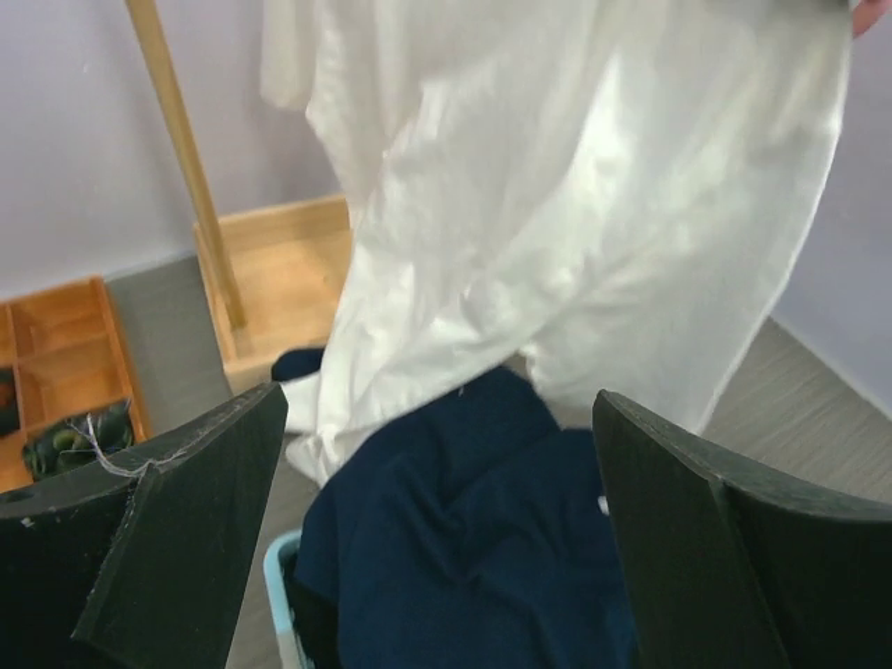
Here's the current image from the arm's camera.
> Is the part of the light blue basket seen at (x=283, y=549) lost if only the left half of the frame is kept?
Options: yes | no
no
> From the middle of the image, which direction, right or left, should a sideways sweep go so that it reaches the border having never met the light blue basket seen at (x=283, y=549)?
Options: left | right
right
